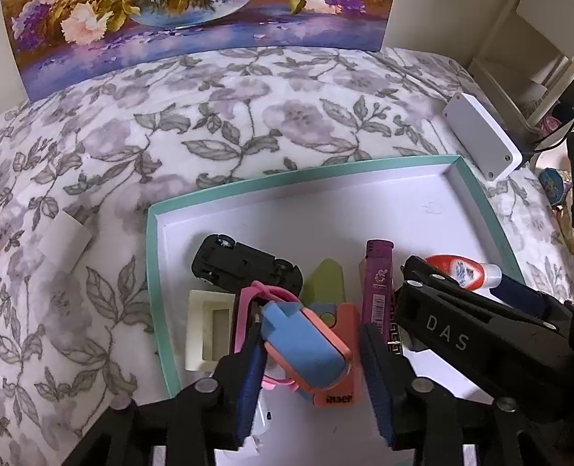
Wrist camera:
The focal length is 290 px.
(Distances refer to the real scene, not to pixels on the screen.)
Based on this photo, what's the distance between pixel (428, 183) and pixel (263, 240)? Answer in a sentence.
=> The 3D distance between pixel (428, 183) and pixel (263, 240) comes to 6.7 inches.
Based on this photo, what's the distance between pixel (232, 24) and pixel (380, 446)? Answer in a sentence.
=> The 3D distance between pixel (232, 24) and pixel (380, 446) comes to 19.2 inches.
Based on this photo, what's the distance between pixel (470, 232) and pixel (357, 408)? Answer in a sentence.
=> The 3D distance between pixel (470, 232) and pixel (357, 408) comes to 7.6 inches.
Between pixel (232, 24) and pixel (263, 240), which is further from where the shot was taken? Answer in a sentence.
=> Seen from the camera, of pixel (263, 240) and pixel (232, 24) the further one is pixel (232, 24).
